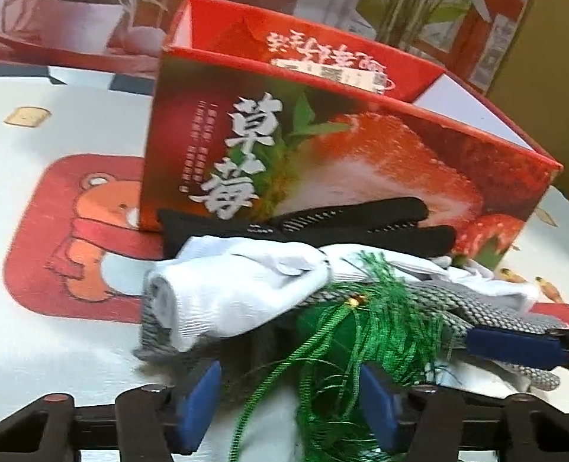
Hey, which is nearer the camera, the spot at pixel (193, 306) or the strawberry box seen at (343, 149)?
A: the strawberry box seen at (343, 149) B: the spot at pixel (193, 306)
B

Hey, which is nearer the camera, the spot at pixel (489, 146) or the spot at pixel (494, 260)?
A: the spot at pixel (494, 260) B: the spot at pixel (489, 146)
B

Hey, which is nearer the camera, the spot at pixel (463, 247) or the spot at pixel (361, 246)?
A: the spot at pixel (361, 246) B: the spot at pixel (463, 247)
A

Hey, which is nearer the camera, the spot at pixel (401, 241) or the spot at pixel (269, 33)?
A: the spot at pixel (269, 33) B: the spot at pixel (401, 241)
B

